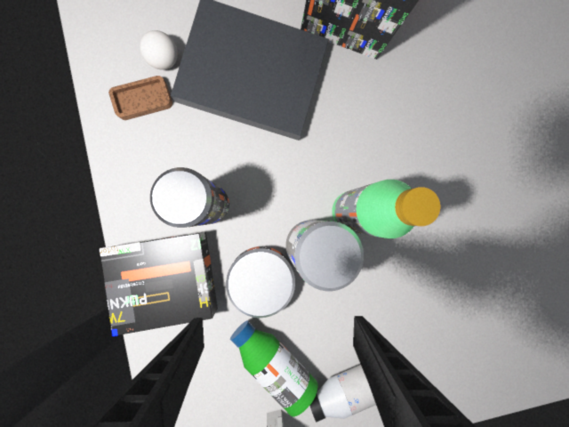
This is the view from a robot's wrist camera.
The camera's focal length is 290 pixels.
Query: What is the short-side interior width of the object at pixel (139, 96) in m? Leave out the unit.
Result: 0.03
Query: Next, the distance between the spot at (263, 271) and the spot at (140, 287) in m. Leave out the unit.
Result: 0.14
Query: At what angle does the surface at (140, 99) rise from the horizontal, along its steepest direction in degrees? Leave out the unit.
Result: 0
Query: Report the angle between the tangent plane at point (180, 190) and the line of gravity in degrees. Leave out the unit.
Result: 90
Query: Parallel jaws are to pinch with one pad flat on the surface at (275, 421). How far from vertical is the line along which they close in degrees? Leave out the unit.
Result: 90
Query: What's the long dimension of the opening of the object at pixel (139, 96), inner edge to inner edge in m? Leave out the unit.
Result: 0.06
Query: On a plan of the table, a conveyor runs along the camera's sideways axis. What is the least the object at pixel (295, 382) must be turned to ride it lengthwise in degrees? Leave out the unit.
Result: 47
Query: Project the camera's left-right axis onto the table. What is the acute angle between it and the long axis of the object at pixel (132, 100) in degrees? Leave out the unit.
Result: 17
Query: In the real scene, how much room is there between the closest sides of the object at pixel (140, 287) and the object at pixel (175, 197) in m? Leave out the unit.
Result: 0.01
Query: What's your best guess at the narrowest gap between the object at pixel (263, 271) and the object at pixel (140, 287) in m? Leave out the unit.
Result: 0.02
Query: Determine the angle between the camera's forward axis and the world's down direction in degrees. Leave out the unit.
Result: 4
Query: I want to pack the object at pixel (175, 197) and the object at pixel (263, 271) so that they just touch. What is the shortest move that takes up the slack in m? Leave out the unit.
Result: 0.05
